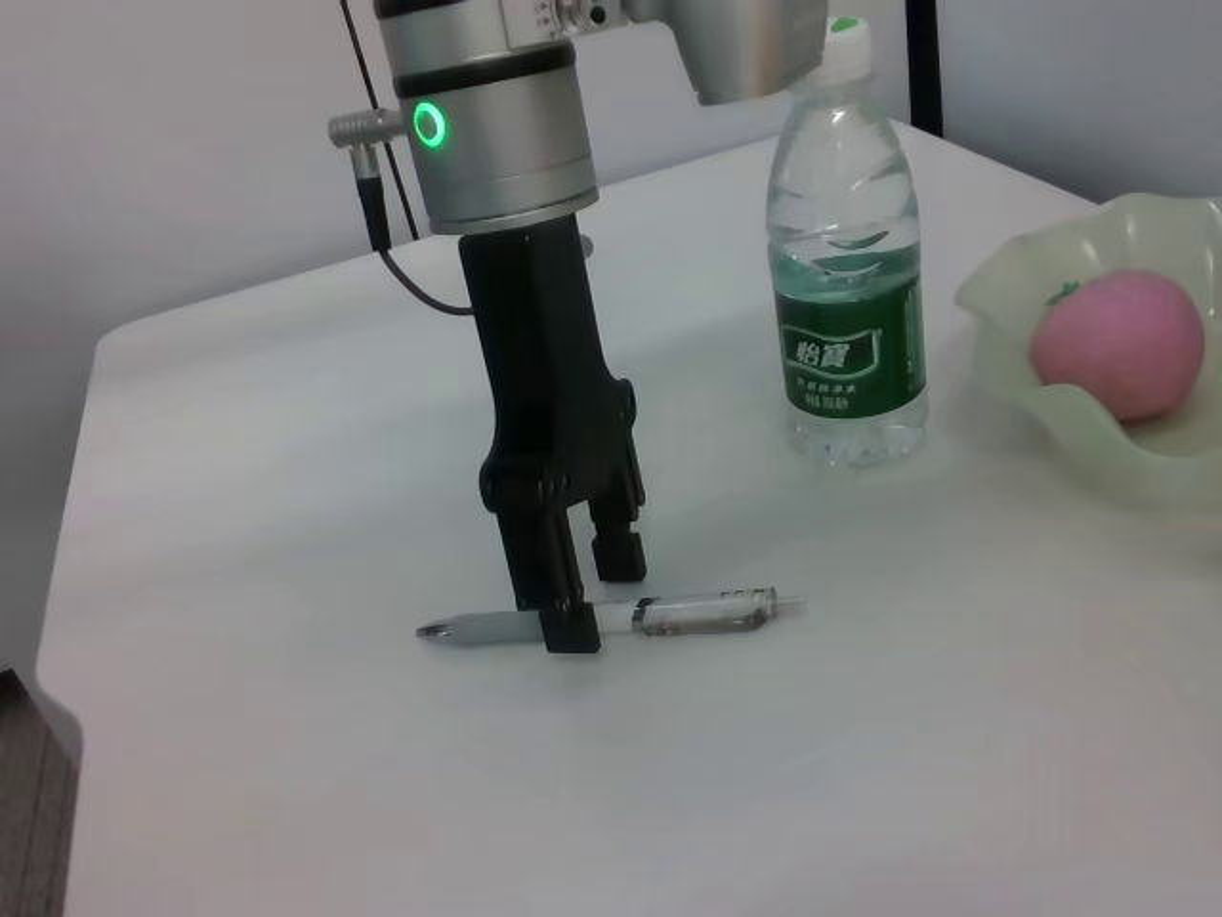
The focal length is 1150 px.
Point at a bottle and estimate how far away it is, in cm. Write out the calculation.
Location: (842, 199)
Edge pixels: (771, 246), (918, 239)
Size in pixels = √((918 − 771)² + (246 − 239)²) = 147 px
Actual size ≈ 5.6 cm
Distance from the camera = focal length × actual size / size in pixels = 1150 × 5.6 / 147 = 43.8 cm
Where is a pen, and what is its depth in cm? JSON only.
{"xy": [732, 612], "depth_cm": 42.8}
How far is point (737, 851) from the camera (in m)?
0.342
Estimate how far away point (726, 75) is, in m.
0.339
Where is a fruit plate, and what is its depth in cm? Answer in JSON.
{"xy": [1165, 463], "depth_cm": 40.1}
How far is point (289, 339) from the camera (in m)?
0.733
